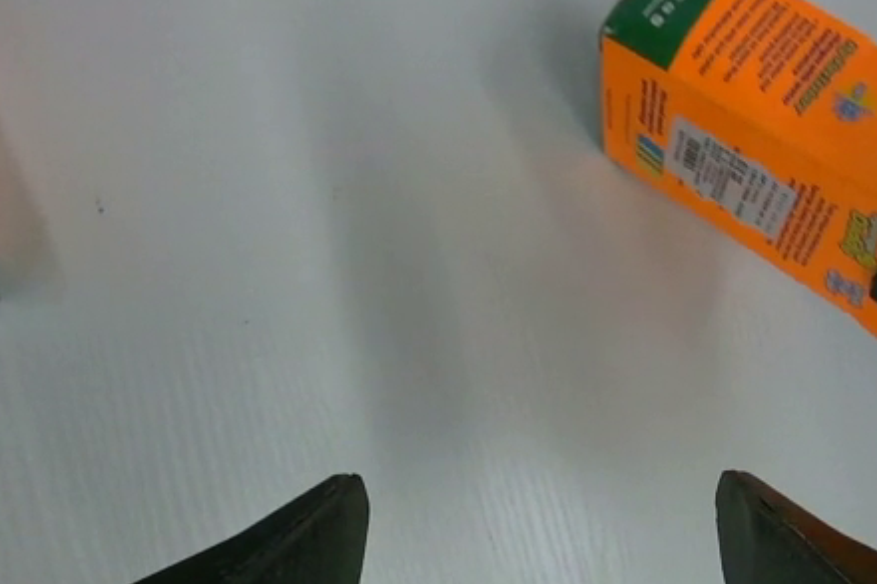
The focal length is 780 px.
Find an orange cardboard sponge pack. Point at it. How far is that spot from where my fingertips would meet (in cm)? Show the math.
Where the fingertips would meet: at (539, 494), depth ≈ 14.9 cm
Orange cardboard sponge pack: at (756, 108), depth ≈ 24.2 cm
Ahead = object depth − fingertip depth = 24.2 − 14.9 = 9.3 cm
Right of the fingertips ≈ 6.8 cm
Down from the fingertips ≈ -10.8 cm
Total distance = √(ahead² + right² + down²) = √(9.3² + 6.8² + (-10.8)²) = 15.8 cm
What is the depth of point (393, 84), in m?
0.285
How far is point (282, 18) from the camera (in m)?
0.269
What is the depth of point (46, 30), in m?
0.241
